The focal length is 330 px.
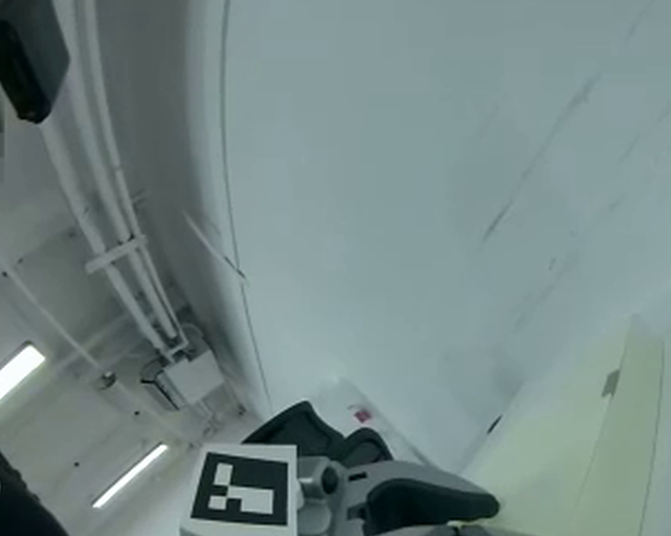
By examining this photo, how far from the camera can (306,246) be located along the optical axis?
4.138 ft

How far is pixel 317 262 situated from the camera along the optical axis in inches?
49.30

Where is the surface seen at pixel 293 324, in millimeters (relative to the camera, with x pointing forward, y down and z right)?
(1763, 276, -217)

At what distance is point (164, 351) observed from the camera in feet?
10.330

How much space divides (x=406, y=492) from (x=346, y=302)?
101.2 centimetres

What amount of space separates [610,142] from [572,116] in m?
0.069

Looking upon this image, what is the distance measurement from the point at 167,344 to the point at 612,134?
3.433 m

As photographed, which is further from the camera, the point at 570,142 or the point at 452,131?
the point at 452,131

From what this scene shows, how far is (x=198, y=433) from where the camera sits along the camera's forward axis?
476.0 cm

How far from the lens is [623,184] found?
1.242 feet

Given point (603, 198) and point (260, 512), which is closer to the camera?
point (260, 512)

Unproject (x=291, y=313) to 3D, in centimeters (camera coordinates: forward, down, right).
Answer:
(170.1, 21.3, -21.7)

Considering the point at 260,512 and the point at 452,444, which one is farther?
the point at 452,444

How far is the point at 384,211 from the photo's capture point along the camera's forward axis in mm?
853

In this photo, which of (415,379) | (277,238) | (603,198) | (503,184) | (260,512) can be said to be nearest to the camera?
(260,512)

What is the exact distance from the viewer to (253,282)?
1945mm

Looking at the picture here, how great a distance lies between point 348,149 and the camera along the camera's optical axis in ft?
2.854

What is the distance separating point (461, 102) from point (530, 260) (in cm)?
31.1

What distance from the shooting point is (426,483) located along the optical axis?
0.199 metres

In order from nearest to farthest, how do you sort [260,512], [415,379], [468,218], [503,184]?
[260,512]
[503,184]
[468,218]
[415,379]

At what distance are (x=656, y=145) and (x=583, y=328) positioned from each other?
347 mm

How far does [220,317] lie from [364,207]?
2514 mm

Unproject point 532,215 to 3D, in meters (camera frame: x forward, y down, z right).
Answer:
(0.526, -0.108, 0.327)
